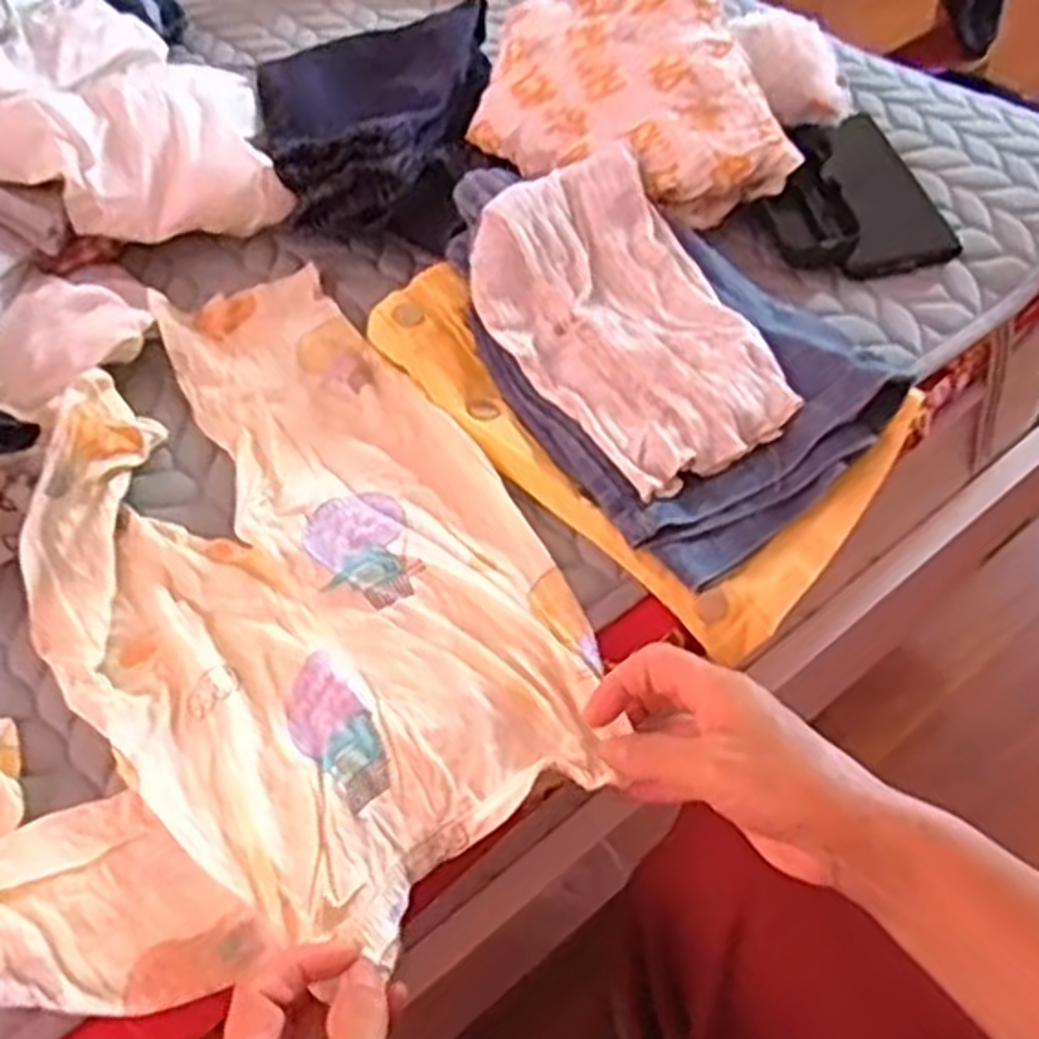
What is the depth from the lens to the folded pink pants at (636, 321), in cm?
57.4
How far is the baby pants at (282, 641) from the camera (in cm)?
53.1
